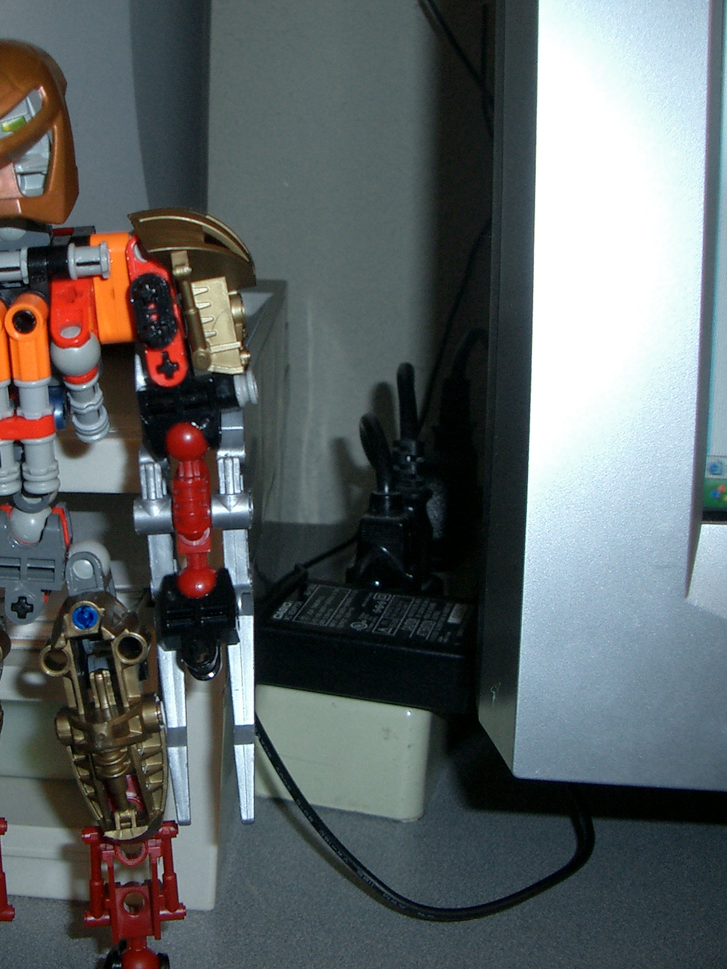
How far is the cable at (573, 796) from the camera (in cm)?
45.5
